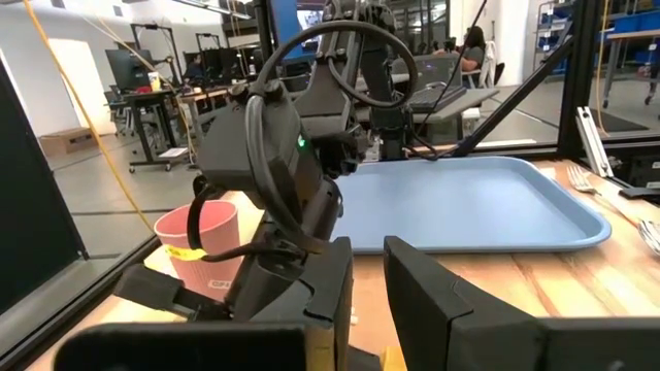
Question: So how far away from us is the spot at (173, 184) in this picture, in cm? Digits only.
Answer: 369.6

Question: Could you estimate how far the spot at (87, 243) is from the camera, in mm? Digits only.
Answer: 2576

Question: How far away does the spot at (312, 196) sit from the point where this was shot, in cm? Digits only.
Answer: 24.0

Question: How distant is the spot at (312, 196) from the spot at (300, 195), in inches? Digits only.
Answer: 1.1

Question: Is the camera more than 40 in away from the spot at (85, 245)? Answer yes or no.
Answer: Yes

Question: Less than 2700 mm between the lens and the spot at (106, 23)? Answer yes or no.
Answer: No

